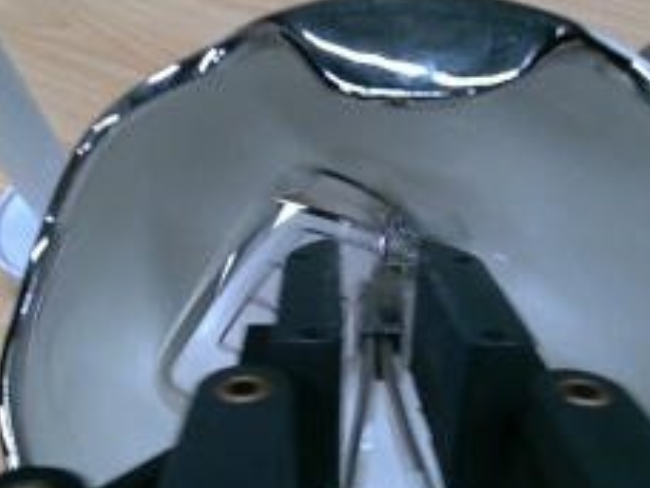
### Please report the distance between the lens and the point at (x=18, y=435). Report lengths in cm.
Maybe 9.9 centimetres.

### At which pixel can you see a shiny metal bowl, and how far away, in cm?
(x=409, y=41), 9.7 centimetres

